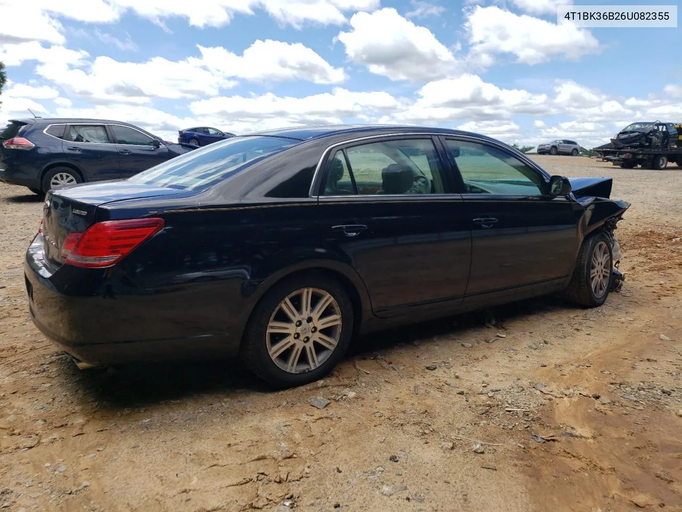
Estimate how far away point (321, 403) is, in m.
3.441
